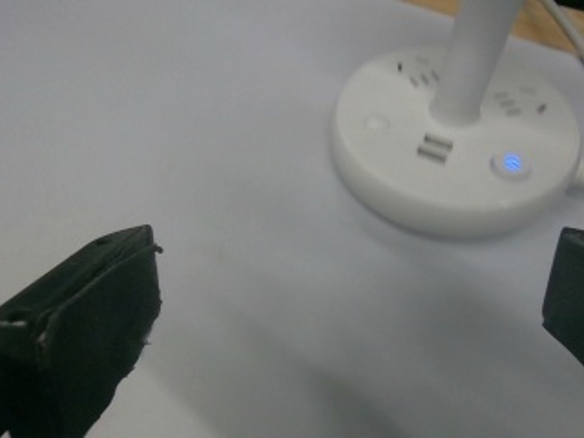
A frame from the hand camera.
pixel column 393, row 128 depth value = 19 cm.
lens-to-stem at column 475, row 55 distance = 16 cm.
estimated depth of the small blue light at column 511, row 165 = 17 cm.
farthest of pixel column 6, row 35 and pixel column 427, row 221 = Pixel column 6, row 35.
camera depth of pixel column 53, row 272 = 7 cm.
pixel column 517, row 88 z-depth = 20 cm.
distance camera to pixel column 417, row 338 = 16 cm.
